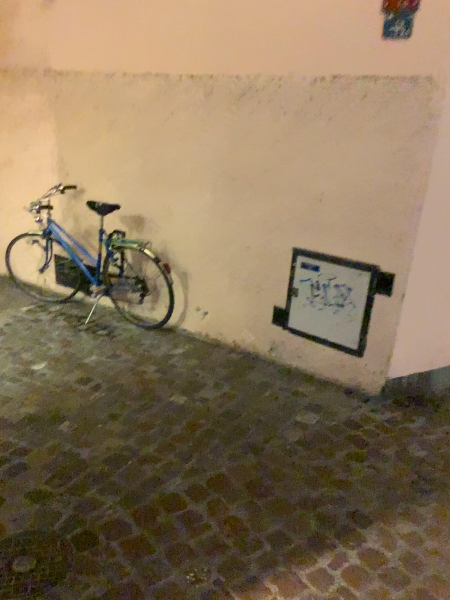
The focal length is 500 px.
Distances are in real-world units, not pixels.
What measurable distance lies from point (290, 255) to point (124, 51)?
1.93 meters

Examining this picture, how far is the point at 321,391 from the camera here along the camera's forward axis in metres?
2.85

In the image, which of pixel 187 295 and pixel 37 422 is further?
pixel 187 295

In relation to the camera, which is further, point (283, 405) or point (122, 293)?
point (122, 293)

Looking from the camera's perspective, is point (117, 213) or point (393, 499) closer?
point (393, 499)

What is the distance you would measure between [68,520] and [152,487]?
335 mm

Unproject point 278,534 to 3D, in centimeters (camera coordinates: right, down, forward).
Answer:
(19, 85, 176)

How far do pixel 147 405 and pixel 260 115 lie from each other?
1.78m

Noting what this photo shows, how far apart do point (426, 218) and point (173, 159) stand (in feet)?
5.82

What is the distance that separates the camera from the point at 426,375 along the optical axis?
9.33ft

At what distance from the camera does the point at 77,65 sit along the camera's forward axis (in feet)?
12.8

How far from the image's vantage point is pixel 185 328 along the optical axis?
3697 mm

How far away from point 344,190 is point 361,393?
3.75ft

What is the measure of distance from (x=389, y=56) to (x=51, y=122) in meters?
2.95

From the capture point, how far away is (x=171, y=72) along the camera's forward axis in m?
3.33

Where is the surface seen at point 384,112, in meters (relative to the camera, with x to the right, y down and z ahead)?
(0.80, -0.91, 2.50)

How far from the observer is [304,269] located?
9.75 ft

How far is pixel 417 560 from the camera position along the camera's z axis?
1713mm

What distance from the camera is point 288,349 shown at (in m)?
3.15

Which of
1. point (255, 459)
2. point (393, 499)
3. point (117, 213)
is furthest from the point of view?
point (117, 213)

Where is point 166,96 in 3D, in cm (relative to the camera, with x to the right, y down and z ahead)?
(-39, -134, 339)

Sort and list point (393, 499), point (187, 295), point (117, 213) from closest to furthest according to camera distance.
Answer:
point (393, 499) < point (187, 295) < point (117, 213)

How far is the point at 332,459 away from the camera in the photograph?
2.21m
